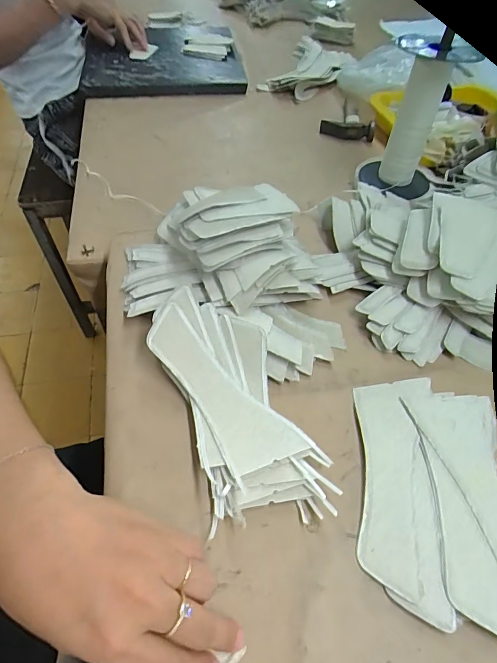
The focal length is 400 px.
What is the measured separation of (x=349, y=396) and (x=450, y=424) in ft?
0.269

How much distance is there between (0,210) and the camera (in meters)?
1.664

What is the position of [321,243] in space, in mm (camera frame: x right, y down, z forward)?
(87, -103, 470)

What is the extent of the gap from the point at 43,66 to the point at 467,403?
2.987 feet

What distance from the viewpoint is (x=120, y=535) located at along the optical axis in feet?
0.702

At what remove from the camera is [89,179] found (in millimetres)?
575

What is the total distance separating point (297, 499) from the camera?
289 mm

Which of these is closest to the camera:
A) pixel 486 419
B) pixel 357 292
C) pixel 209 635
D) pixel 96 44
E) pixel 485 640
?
pixel 209 635

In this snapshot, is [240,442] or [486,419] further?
[486,419]

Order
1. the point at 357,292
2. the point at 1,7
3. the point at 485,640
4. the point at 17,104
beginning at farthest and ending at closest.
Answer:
the point at 17,104
the point at 1,7
the point at 357,292
the point at 485,640

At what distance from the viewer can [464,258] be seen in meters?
0.363

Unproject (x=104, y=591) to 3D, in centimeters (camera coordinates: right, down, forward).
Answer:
(-7.0, 12.6, 19.2)

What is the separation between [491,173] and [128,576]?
1.774 ft

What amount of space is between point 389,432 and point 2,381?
283mm

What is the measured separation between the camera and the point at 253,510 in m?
0.288

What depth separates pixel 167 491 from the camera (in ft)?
0.967

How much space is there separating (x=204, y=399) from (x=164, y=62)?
29.45 inches

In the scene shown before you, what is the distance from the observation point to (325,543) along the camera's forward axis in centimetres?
27.8

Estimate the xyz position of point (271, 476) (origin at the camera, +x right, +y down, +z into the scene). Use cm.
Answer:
(1.7, 10.6, 29.2)

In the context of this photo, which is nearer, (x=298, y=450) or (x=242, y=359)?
(x=298, y=450)

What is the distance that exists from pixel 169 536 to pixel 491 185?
0.507m

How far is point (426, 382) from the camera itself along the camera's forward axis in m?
0.342

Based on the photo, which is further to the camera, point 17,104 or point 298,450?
point 17,104
